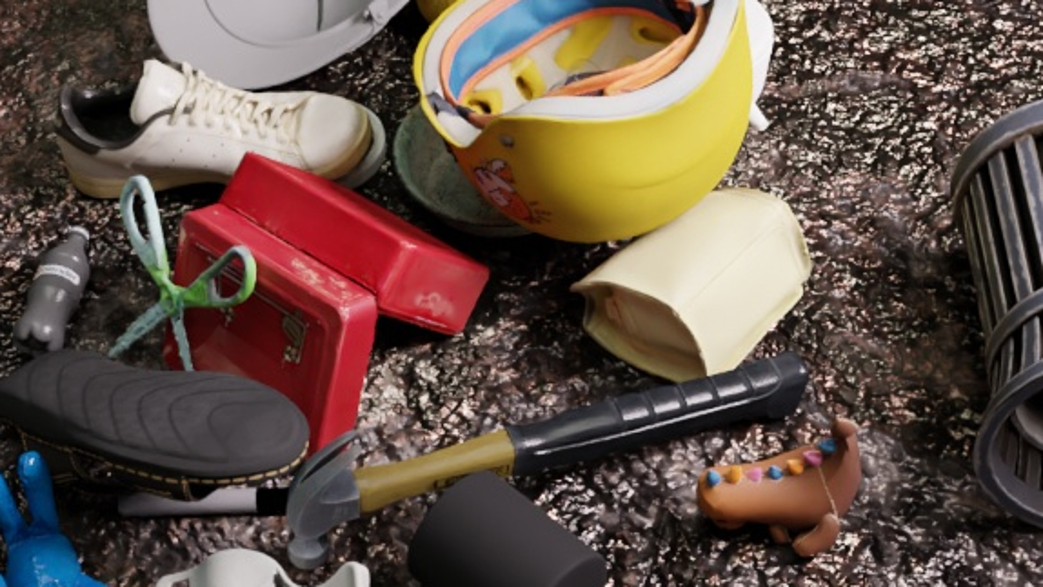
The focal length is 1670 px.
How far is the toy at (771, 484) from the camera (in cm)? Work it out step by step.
Opposite edges: (697, 481), (862, 481)
Physical size across the view ~ 9.6 cm
Size in pixels = 862 - 697 = 165 px
Depth = focal length * physical size / size in pixels = 1670 * 9.6 / 165 = 97.2 cm
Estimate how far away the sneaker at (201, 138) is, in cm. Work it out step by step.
Opposite edges: (56, 140), (382, 124)
Physical size across the view ~ 23.8 cm
Size in pixels = sqrt((382 - 56)**2 + (140 - 124)**2) = 326 px
Depth = focal length * physical size / size in pixels = 1670 * 23.8 / 326 = 121.9 cm
